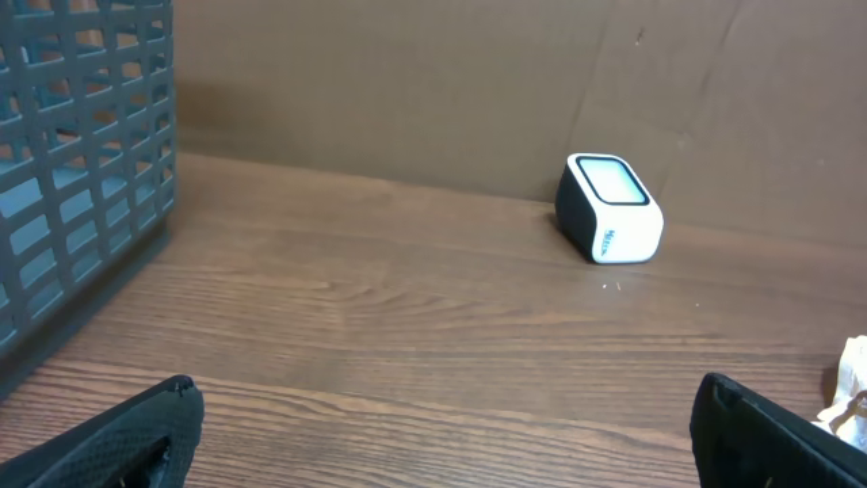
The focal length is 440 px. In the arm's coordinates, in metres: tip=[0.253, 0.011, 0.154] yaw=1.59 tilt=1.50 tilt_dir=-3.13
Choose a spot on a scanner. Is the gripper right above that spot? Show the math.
Scanner: pixel (611, 227)
Where the gripper would land: below the image
Gap right in the image ~ 0.208 m
Gap up in the image ~ 0.358 m
Image right, in the arm's axes = (cos(yaw), sin(yaw)) = (cos(1.59), sin(1.59)) = (-0.019, 1.000)
Image up, in the arm's axes = (-sin(yaw), cos(yaw)) = (-1.000, -0.019)
Move = gap right * image right + gap up * image up = 0.208 * (-0.019, 1.000) + 0.358 * (-1.000, -0.019) = (-0.362, 0.201) m
Target = tip + move = (0.253, 0.011) + (-0.362, 0.201) = (-0.109, 0.212) m
Length of the move = sqrt((-0.362)**2 + 0.201**2) = 0.414 m
Lined up (within 0.02 m)? 0.414 >= 0.02, so no
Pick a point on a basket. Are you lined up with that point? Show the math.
Basket: pixel (75, 163)
Where the gripper would land: below the image
Gap right in the image ~ -0.226 m
Gap up in the image ~ 0.199 m
Image right, in the arm's axes = (cos(yaw), sin(yaw)) = (cos(1.59), sin(1.59)) = (-0.019, 1.000)
Image up, in the arm's axes = (-sin(yaw), cos(yaw)) = (-1.000, -0.019)
Move = gap right * image right + gap up * image up = -0.226 * (-0.019, 1.000) + 0.199 * (-1.000, -0.019) = (-0.195, -0.230) m
Target = tip + move = (0.253, 0.011) + (-0.195, -0.230) = (0.058, -0.219) m
Length of the move = sqrt((-0.195)**2 + (-0.230)**2) = 0.302 m
Lined up (within 0.02 m)? 0.302 >= 0.02, so no
